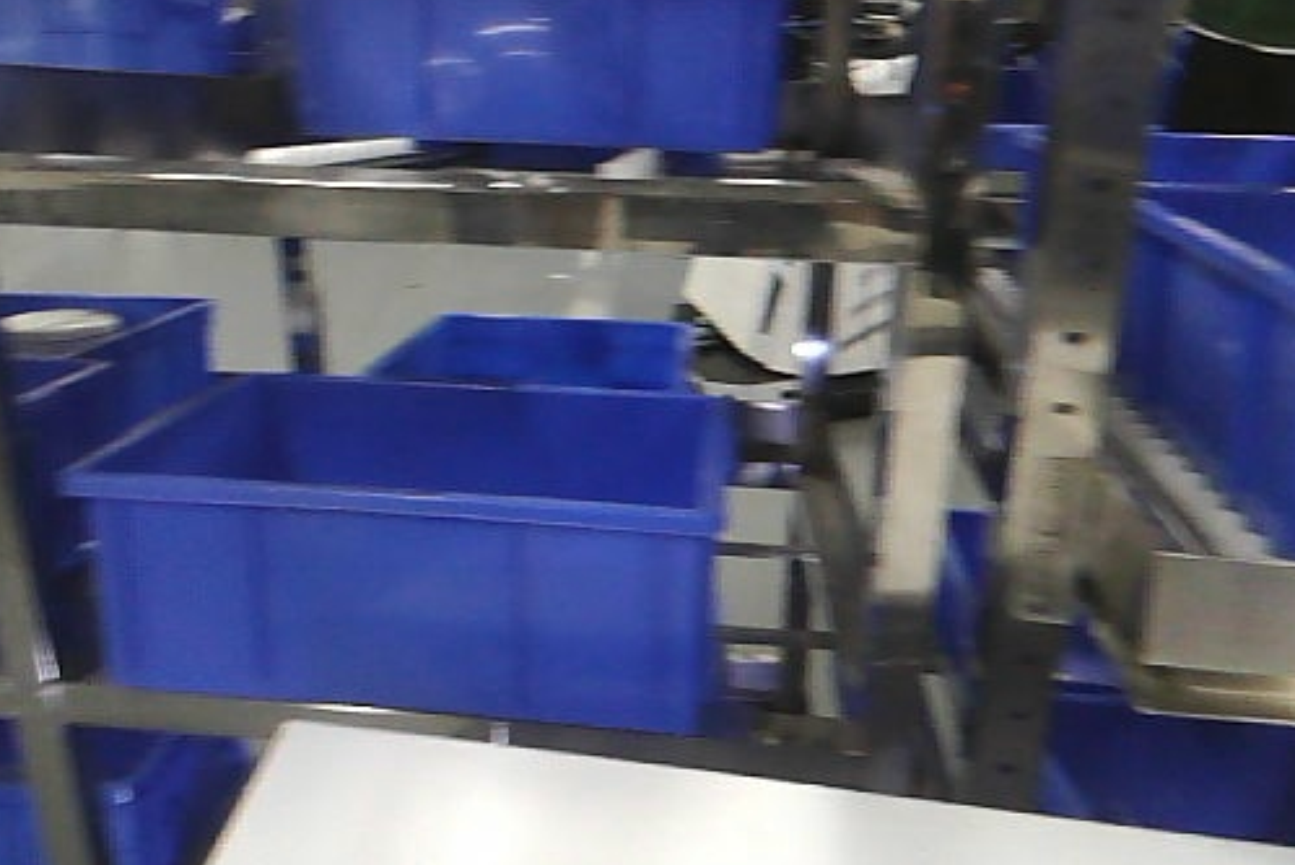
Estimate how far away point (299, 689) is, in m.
0.937
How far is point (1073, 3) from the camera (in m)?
0.730
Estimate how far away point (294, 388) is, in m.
1.222
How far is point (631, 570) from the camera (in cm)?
88.5
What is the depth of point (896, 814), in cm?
78.5
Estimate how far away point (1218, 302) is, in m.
0.810
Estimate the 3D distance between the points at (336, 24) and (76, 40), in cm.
27.2
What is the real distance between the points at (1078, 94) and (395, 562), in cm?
53.4
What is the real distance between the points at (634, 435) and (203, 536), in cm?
43.7
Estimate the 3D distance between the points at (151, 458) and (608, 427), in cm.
40.7
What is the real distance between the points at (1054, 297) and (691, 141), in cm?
44.9
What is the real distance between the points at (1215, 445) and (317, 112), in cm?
80.6
